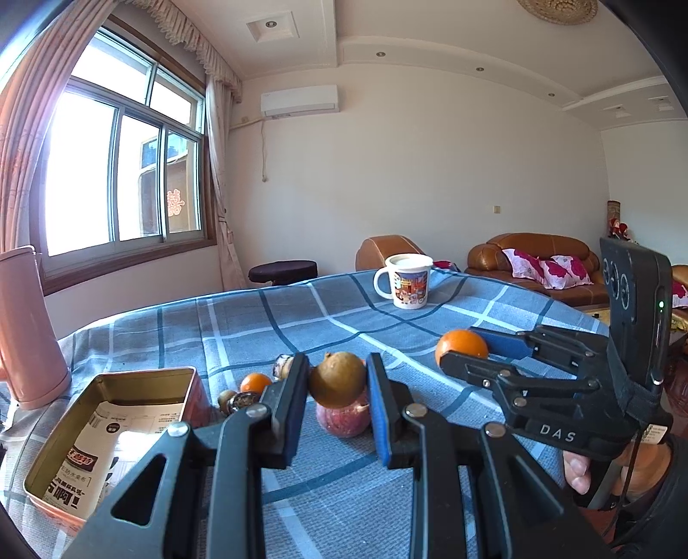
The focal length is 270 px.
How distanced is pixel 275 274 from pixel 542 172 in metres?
3.41

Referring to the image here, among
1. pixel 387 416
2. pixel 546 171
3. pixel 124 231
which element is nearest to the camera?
pixel 387 416

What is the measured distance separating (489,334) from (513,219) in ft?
10.34

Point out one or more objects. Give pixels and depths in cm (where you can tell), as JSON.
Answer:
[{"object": "open tin", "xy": [107, 425]}, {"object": "red apple", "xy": [344, 419], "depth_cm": 19.4}, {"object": "round brown fruit", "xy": [337, 379], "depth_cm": 10.6}, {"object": "orange", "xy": [462, 346], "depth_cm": 16.6}]

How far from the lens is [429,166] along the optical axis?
237.4 centimetres

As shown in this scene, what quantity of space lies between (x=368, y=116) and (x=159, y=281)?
2.44 meters

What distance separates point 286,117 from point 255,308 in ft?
8.53

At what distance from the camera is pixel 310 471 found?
17.2 centimetres

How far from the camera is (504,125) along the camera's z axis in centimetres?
217.9

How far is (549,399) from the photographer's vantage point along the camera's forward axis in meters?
0.09

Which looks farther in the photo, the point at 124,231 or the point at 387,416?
the point at 124,231

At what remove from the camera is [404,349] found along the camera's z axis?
357mm

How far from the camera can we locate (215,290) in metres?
2.26

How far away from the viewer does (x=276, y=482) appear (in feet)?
0.53

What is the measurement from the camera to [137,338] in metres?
0.36

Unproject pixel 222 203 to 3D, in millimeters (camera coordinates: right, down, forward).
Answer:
(-1089, -868, 2246)

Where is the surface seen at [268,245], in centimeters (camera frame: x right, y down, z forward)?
(-69.2, -49.8, 261.0)

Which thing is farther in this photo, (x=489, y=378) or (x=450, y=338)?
(x=450, y=338)
